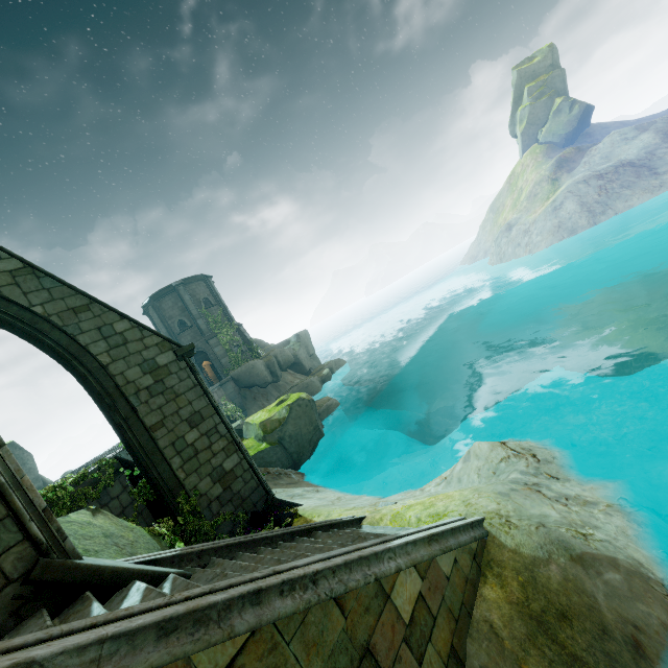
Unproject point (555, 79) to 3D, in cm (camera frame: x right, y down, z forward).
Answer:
(3576, -4097, 5384)

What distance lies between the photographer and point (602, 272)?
2755cm

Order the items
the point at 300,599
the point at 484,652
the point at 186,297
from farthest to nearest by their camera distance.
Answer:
1. the point at 186,297
2. the point at 484,652
3. the point at 300,599

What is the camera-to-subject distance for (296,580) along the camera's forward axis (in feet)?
9.74

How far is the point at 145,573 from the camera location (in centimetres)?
385

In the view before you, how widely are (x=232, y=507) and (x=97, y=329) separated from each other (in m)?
5.55

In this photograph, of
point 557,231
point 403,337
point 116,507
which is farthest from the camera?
point 403,337

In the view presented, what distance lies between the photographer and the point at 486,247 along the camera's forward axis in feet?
198

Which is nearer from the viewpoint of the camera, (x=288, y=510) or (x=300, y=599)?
(x=300, y=599)

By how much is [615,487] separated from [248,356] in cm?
2940

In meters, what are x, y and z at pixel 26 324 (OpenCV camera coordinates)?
(-6.61, -0.21, 7.18)

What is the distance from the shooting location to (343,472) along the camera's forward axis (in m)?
14.4

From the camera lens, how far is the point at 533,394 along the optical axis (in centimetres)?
1144

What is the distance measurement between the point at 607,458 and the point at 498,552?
445 cm

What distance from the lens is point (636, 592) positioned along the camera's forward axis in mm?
4402

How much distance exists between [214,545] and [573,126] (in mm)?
68377

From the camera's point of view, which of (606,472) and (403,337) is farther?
(403,337)

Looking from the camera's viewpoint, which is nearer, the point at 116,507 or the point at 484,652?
the point at 484,652

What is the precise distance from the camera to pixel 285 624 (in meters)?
2.68

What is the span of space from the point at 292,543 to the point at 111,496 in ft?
18.5

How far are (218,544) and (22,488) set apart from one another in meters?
2.64

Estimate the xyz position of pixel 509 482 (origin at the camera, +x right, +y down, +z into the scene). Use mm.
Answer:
(3482, 2945, 6613)

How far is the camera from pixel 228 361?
3012 centimetres
